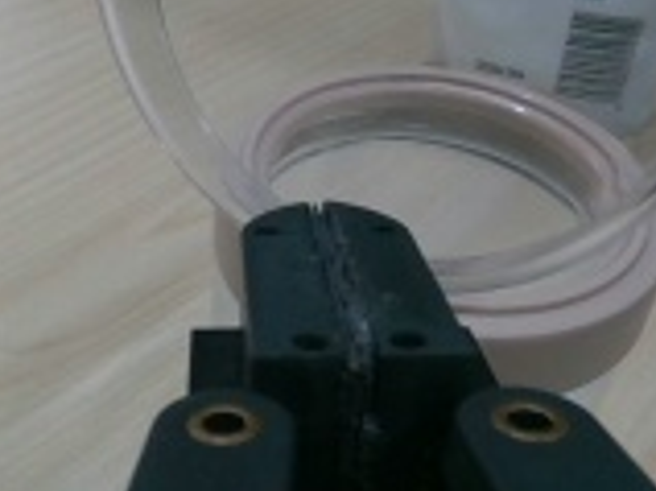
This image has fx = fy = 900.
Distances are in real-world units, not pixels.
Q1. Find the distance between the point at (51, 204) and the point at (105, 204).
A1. Around 1.8 cm.

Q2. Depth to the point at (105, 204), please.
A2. Around 29.2 cm.

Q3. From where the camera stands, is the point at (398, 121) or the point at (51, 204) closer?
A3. The point at (398, 121) is closest.

